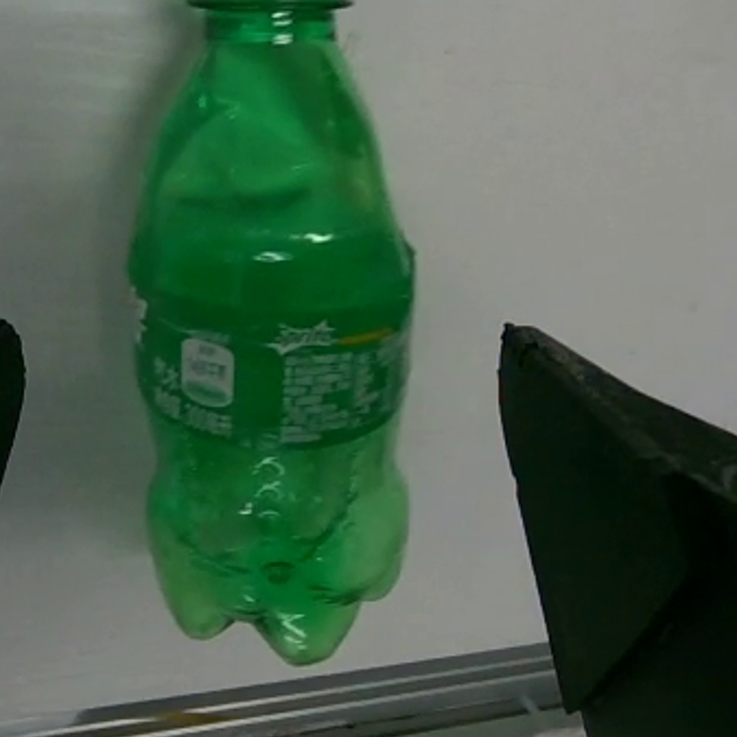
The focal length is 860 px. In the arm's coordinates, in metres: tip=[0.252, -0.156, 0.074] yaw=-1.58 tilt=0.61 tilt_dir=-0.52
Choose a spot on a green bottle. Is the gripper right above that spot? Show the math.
Green bottle: pixel (272, 348)
Where the gripper would land: (240, 318)
Error right in the picture ≈ 0.005 m
Error up in the picture ≈ -0.006 m
Picture right, in the arm's axes = (cos(yaw), sin(yaw)) = (cos(-1.58), sin(-1.58)) = (-0.009, -1.000)
Picture up, in the arm's axes = (-sin(yaw), cos(yaw)) = (1.000, -0.009)
Move = error right × picture right + error up × picture up = 0.005 × (-0.009, -1.000) + (-0.006) × (1.000, -0.009) = (-0.006, -0.005) m
New position = tip + move = (0.252, -0.156) + (-0.006, -0.005) = (0.246, -0.161) m
Distance to move = √((-0.006)² + (-0.005)²) = 0.008 m
Lined up (within 0.02 m)? 0.008 < 0.02, so yes
